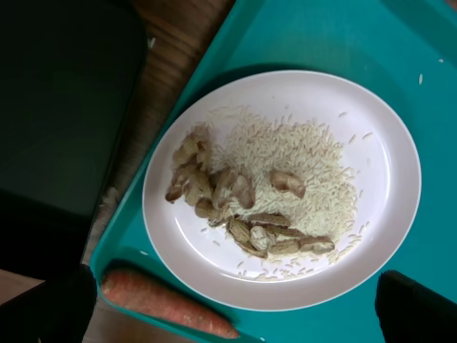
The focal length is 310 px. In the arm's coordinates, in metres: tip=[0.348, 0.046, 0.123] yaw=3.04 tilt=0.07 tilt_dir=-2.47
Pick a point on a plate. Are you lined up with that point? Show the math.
Plate: pixel (305, 95)
Where the gripper would land: (227, 153)
Offset right in the image ≈ 0.047 m
Offset up in the image ≈ 0.037 m
Image right, in the arm's axes = (cos(yaw), sin(yaw)) = (cos(3.04), sin(3.04)) = (-0.995, 0.101)
Image up, in the arm's axes = (-sin(yaw), cos(yaw)) = (-0.101, -0.995)
Move = offset right × image right + offset up × image up = 0.047 × (-0.995, 0.101) + 0.037 × (-0.101, -0.995) = (-0.051, -0.032) m
New position = tip + move = (0.348, 0.046) + (-0.051, -0.032) = (0.297, 0.014) m
Length of the move = √((-0.051)² + (-0.032)²) = 0.060 m
Lined up (within 0.02 m)? 0.060 ≥ 0.02, so no
